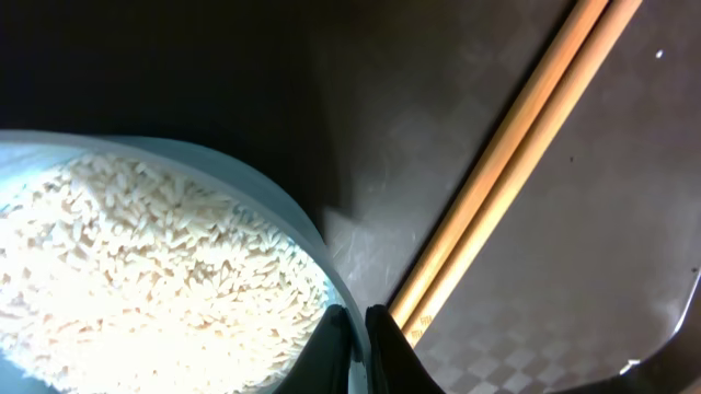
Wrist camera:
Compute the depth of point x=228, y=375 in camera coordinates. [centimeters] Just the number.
12.4
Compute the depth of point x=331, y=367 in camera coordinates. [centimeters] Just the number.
6.2
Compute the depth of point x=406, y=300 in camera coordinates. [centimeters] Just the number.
13.4
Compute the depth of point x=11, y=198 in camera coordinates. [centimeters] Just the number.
9.5
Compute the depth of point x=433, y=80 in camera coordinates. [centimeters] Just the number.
10.1
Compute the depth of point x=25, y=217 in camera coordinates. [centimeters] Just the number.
9.6
